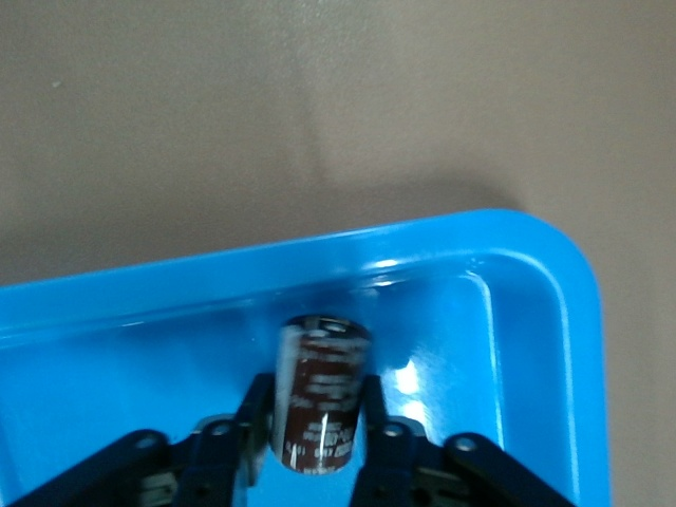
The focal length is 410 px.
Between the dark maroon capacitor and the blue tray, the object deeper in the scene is the blue tray.
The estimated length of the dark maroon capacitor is 0.050 meters.
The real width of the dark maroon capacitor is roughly 0.028 meters.
